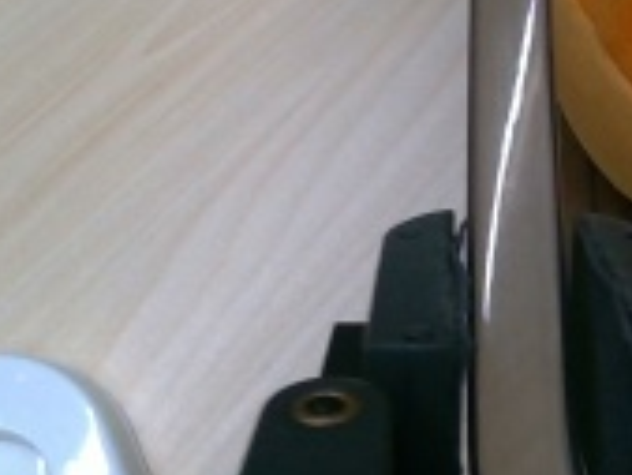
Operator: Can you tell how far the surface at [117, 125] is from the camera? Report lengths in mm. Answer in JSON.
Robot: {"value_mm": 272}
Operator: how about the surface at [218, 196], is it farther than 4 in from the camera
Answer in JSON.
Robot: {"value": true}
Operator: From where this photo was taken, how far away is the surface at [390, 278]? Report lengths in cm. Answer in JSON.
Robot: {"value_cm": 9.0}
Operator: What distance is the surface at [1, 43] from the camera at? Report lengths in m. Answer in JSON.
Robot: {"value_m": 0.296}
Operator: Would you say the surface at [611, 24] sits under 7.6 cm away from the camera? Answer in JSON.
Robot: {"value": false}
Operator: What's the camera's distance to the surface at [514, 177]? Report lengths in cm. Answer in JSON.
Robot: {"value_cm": 8.4}
